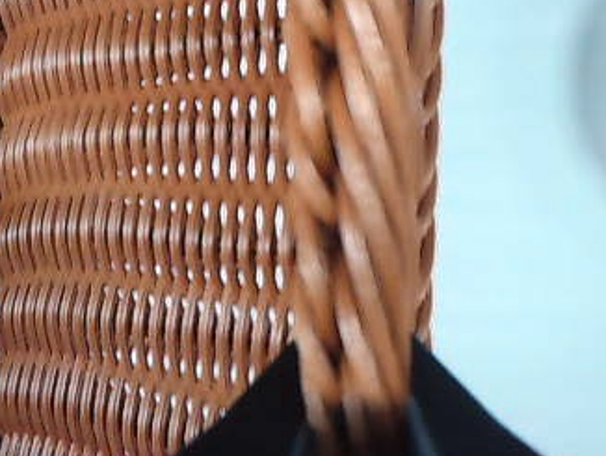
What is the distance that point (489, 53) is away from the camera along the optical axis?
0.401 meters

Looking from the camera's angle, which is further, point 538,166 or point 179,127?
point 538,166

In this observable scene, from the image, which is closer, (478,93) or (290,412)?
(290,412)

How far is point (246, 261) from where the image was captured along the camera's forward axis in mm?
192

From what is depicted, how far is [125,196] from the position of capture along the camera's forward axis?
21.9cm

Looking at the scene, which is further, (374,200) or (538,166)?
(538,166)

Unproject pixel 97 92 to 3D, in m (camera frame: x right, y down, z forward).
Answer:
(-0.055, -0.037, 0.227)

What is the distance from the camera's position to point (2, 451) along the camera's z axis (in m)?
0.252

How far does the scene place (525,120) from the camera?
38.0 cm

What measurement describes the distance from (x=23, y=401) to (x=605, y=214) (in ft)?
0.774

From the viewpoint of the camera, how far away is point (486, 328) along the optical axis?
352 mm

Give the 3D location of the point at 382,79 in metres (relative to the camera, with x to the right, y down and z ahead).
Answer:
(0.009, -0.018, 0.097)

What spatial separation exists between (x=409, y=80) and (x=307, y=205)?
0.76 inches

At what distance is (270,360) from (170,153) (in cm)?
5.9

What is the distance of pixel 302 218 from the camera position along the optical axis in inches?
3.99

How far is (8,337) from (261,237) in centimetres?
10.4

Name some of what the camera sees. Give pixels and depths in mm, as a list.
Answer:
- brown wicker basket (118, 146): 221 mm

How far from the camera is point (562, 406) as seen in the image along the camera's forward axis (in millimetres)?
328
